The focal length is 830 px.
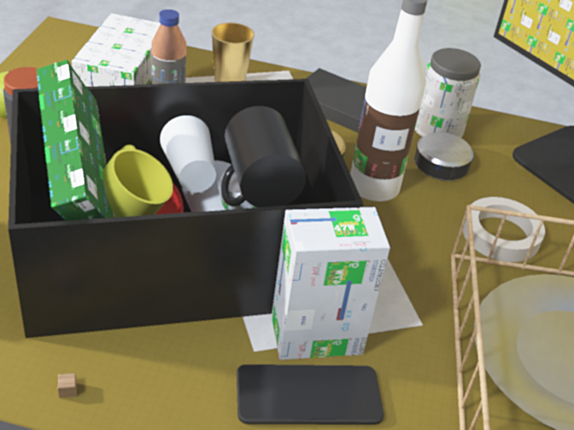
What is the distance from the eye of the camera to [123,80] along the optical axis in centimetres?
129.5

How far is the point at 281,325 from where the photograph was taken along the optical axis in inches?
37.40

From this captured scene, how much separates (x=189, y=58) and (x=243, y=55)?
0.160 metres

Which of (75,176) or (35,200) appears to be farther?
(35,200)

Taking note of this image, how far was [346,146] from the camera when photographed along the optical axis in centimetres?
130.1

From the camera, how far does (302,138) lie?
1.141m

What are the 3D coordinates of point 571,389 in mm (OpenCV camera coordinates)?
(331, 203, 975)

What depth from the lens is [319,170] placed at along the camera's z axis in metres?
1.074

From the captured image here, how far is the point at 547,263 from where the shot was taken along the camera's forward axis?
3.752 ft

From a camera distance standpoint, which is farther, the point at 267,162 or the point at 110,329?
the point at 110,329

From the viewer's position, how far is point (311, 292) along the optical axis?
89.9 centimetres

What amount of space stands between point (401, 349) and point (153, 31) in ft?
2.306

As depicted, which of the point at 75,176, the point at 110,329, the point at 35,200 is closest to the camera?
the point at 75,176

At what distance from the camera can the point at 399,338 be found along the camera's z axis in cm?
101.3

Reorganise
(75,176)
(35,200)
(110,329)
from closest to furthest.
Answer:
1. (75,176)
2. (110,329)
3. (35,200)

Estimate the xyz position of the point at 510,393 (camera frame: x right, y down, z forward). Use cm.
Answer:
(25.3, 20.3, 94.9)

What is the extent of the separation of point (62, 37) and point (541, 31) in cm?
80.5

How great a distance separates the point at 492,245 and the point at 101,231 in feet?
1.725

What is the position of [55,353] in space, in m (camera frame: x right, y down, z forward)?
(-0.263, 0.157, 0.942)

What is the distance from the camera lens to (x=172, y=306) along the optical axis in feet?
3.191

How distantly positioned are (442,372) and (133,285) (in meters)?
0.372

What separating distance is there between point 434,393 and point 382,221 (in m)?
0.296
